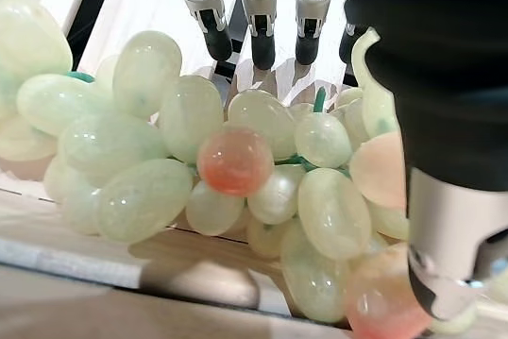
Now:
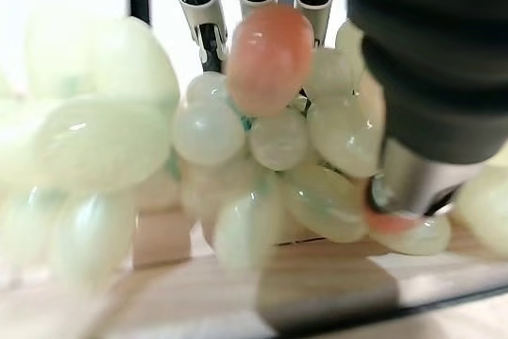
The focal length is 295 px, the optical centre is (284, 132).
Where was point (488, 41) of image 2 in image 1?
on the gripper
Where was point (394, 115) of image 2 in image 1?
on the gripper
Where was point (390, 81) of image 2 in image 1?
on the gripper
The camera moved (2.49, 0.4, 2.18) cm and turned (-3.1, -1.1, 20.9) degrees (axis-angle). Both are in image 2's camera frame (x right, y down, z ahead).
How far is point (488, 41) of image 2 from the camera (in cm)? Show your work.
In image 1: it moves with the camera, so can't triangulate
Depth by eye ≈ 4.3 cm
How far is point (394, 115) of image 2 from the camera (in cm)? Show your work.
In image 1: it moves with the camera, so can't triangulate
Depth by eye ≈ 6.2 cm
